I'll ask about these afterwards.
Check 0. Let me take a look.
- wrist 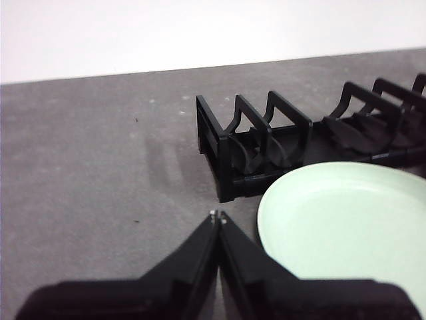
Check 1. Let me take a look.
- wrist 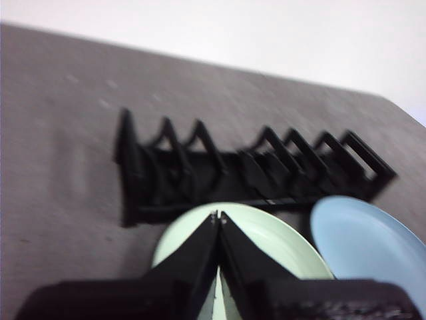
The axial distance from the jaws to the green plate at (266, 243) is 191 mm.
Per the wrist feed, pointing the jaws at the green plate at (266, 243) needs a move down.
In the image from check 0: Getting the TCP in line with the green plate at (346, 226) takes 122 mm right and 88 mm down.
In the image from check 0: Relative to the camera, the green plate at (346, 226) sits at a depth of 288 mm.
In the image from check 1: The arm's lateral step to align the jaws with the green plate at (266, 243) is 58 mm right.
